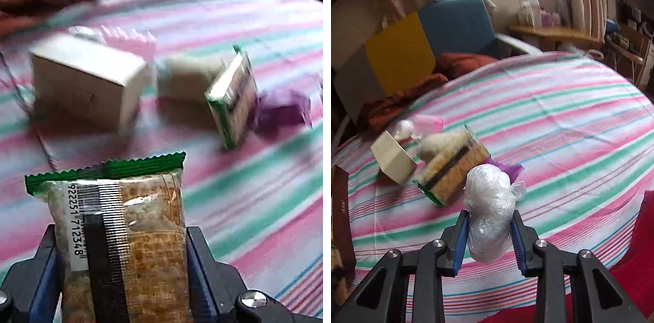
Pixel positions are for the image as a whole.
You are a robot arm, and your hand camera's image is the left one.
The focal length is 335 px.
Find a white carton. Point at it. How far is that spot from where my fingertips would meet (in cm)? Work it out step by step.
Where the fingertips would meet: pixel (121, 233), depth ≈ 13.1 cm
White carton: pixel (86, 87), depth ≈ 28.4 cm
Ahead = object depth - fingertip depth = 28.4 - 13.1 = 15.3 cm
Right of the fingertips ≈ -3.0 cm
Down from the fingertips ≈ -8.5 cm
Distance = √(ahead² + right² + down²) = √(15.3² + (-3.0)² + (-8.5)²) = 17.8 cm
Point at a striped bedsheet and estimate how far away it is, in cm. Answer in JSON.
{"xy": [260, 202], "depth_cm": 25.1}
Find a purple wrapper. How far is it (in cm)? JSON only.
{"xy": [282, 109], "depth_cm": 30.4}
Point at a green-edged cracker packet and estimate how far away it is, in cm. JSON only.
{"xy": [124, 288], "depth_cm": 9.4}
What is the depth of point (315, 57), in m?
0.450
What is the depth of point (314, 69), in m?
0.423
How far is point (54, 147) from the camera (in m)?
0.278
